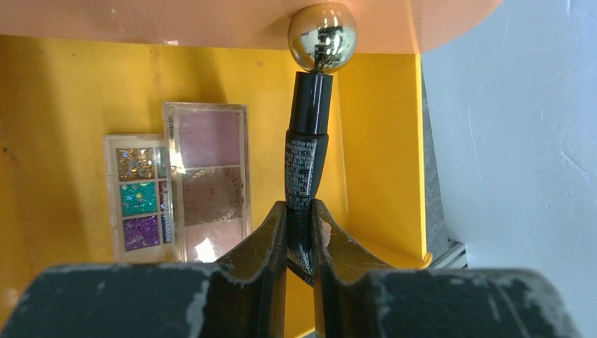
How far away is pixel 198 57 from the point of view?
18.1cm

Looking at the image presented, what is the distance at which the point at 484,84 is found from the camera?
1.447 feet

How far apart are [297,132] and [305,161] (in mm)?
12

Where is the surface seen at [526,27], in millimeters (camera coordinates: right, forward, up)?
(281, 379, 179)

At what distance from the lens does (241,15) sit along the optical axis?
0.091 m

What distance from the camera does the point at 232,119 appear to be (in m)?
0.177

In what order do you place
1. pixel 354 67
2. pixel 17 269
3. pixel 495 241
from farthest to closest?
1. pixel 495 241
2. pixel 354 67
3. pixel 17 269

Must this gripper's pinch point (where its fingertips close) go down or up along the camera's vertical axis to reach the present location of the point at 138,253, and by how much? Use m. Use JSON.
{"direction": "down", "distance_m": 0.027}

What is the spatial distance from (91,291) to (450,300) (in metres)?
0.037

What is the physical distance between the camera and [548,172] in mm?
409

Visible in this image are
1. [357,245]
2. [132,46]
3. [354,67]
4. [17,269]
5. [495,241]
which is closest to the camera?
[357,245]

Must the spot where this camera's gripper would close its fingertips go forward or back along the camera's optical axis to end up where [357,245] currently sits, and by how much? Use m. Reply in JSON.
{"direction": "back", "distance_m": 0.059}

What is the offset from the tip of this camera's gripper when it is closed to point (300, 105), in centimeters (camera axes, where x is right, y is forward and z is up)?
(0.1, -2.7, 4.4)

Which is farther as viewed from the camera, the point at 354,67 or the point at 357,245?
the point at 354,67

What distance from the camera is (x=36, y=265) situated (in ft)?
0.485

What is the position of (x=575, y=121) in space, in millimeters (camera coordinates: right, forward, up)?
(334, 370, 60)

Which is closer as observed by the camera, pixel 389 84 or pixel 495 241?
pixel 389 84

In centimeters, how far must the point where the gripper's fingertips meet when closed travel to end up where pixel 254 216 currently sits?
7.1

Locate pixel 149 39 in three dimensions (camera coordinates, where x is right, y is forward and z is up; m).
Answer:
(-0.050, 0.098, 0.042)

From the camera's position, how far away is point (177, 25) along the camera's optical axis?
0.302 ft

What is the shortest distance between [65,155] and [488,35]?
49.3cm

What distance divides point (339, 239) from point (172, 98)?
0.444ft

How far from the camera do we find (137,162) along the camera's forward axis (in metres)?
0.162

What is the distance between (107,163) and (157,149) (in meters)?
0.025

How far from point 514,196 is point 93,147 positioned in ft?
1.717

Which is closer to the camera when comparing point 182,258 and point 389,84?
point 182,258

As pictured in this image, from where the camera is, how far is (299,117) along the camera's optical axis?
0.124 meters
